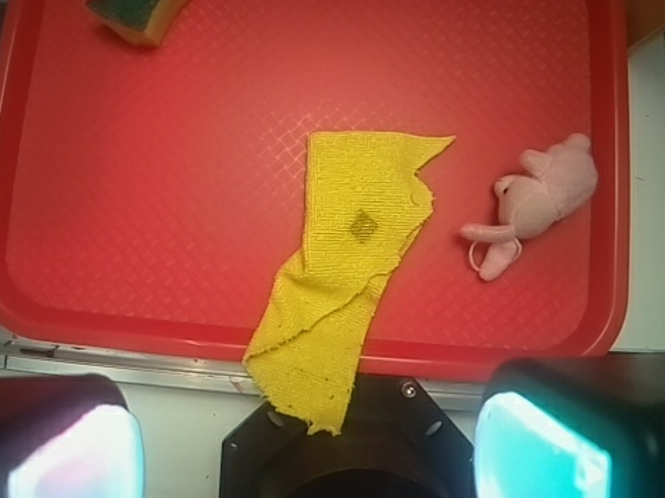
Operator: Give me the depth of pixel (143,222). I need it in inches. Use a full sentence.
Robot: The distance from the camera to pixel (143,222) is 11.1 in.
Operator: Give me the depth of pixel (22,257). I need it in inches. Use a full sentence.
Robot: The distance from the camera to pixel (22,257) is 10.9 in.
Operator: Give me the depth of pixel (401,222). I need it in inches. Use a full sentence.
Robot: The distance from the camera to pixel (401,222) is 11.1 in.
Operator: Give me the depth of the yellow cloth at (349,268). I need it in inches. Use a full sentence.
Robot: The distance from the camera to the yellow cloth at (349,268) is 10.9 in.
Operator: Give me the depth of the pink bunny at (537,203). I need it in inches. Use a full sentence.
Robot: The distance from the camera to the pink bunny at (537,203) is 10.7 in.
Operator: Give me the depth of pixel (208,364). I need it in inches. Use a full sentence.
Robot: The distance from the camera to pixel (208,364) is 11.1 in.
